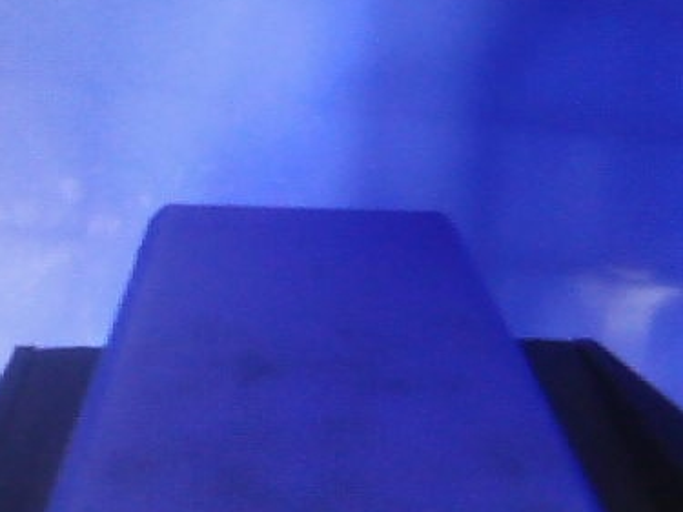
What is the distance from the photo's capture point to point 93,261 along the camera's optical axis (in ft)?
0.653

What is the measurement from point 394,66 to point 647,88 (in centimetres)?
6.2

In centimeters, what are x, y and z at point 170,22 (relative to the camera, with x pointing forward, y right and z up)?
(19.3, -3.8, 5.1)

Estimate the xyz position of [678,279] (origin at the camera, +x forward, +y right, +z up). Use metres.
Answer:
(0.223, 0.081, -0.005)

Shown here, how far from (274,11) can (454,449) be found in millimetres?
142

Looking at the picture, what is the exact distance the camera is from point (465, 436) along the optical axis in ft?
0.250

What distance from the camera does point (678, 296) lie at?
224 millimetres

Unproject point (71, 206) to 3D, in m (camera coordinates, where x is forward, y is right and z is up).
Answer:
(0.196, -0.059, 0.011)

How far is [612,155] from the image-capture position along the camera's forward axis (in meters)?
0.217

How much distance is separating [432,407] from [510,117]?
0.143m

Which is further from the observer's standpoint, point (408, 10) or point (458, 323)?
point (408, 10)

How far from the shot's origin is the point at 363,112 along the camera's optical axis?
20.4 centimetres

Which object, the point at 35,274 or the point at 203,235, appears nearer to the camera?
the point at 203,235

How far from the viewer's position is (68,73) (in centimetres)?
19.1

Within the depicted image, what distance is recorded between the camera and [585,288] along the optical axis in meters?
0.220

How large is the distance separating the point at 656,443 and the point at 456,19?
0.441ft

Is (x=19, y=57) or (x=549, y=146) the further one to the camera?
(x=549, y=146)

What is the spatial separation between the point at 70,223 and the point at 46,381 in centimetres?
10.3

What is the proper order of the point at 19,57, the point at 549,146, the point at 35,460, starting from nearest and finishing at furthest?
the point at 35,460
the point at 19,57
the point at 549,146

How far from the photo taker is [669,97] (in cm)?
21.7

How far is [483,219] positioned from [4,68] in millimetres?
113

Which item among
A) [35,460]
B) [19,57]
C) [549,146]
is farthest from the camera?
[549,146]

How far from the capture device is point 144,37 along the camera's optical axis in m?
0.192
